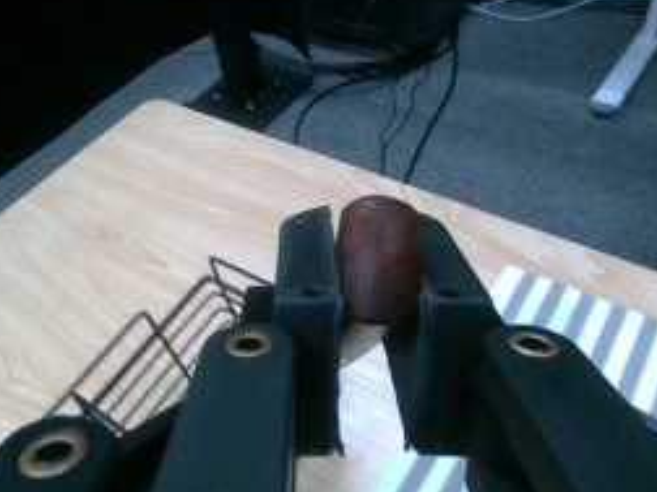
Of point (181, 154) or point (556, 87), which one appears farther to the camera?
point (556, 87)

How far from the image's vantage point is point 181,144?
2.115 ft

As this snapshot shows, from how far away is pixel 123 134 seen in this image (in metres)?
0.676

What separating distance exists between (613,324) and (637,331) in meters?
0.016

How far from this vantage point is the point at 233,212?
0.561m

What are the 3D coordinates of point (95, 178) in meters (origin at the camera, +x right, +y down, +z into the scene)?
(-0.264, -0.077, 0.627)

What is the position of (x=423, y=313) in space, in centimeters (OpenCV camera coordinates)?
(1.3, 0.9, 8.0)

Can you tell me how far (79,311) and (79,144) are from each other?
119.3 cm

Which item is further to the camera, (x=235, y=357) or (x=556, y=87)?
(x=556, y=87)

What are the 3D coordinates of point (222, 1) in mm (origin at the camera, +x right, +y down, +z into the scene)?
(-266, -616, 1393)

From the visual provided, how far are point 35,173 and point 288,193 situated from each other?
3.903 ft

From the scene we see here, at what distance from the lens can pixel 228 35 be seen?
147.6cm

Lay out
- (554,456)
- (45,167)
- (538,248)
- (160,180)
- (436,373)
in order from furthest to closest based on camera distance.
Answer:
1. (45,167)
2. (160,180)
3. (538,248)
4. (436,373)
5. (554,456)

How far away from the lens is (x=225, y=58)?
5.071 ft

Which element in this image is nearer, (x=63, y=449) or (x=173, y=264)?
(x=63, y=449)

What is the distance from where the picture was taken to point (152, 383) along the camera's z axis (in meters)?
0.449

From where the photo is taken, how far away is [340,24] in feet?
5.722

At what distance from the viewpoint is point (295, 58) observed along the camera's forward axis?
176.1cm

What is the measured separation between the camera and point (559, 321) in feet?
1.433

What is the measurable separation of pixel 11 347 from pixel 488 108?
1361 millimetres

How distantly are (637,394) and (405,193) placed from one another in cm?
25.3

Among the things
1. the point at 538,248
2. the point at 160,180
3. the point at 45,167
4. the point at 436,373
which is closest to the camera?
the point at 436,373

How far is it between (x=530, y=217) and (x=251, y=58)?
0.859 meters
